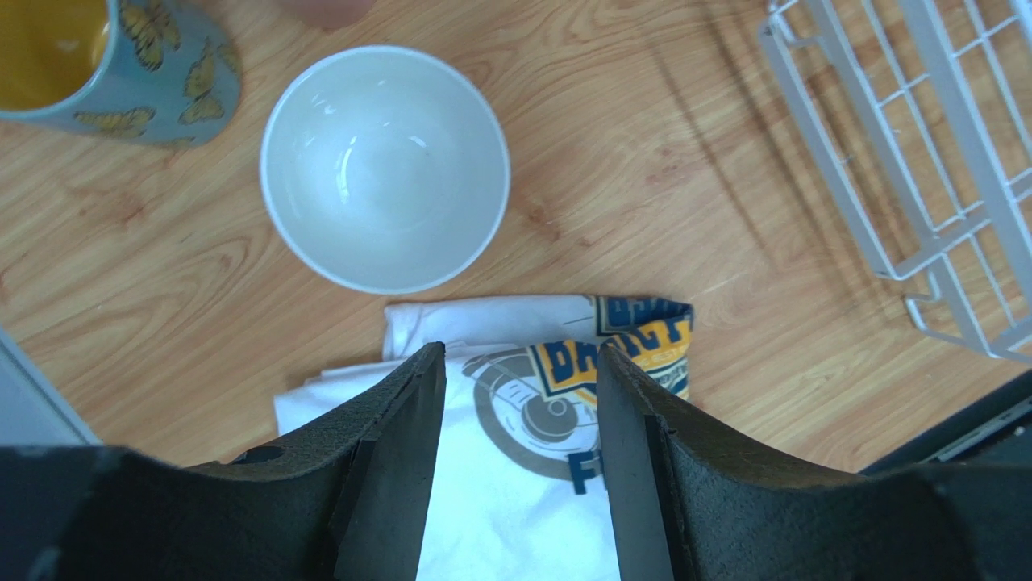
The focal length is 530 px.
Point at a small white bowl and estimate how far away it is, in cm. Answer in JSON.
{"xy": [384, 152], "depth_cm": 30.6}
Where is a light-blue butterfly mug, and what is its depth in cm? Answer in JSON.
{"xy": [119, 67], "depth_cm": 20.8}
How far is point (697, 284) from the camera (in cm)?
35.5
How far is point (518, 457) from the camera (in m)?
0.330
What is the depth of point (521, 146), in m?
0.331
